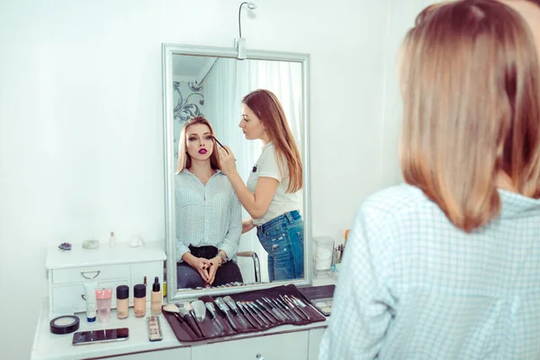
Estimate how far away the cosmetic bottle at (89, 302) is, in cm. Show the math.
Edges: (90, 282), (89, 322)
Real span: about 11.5 cm
Span in pixels = sqrt((90 - 89)^2 + (322 - 282)^2) = 40 px
Focal length: about 470 px
Distance from the camera = focal length * real span / span in pixels = 470 * 11.5 / 40 = 135.1 cm
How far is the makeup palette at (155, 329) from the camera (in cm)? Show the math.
Edges: (153, 315), (156, 341)
Real span: about 7.4 cm
Span in pixels = sqrt((156 - 153)^2 + (341 - 315)^2) = 26 px
Distance from the camera = focal length * real span / span in pixels = 470 * 7.4 / 26 = 133.8 cm
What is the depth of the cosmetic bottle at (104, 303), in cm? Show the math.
Edges: (103, 288), (103, 322)
Real span: about 9.9 cm
Span in pixels = 322 - 288 = 34 px
Distance from the camera = focal length * real span / span in pixels = 470 * 9.9 / 34 = 136.9 cm
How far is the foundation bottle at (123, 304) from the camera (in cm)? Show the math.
Edges: (122, 284), (122, 319)
Real span: about 10.0 cm
Span in pixels = 319 - 284 = 35 px
Distance from the camera = focal length * real span / span in pixels = 470 * 10.0 / 35 = 134.3 cm
